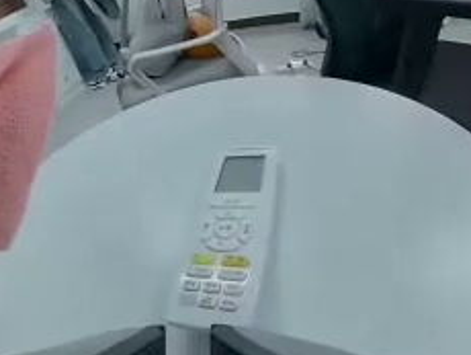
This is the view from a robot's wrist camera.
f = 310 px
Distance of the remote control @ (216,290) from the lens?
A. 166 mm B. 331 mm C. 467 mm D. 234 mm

A.

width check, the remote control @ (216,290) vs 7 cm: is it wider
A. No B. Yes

A.

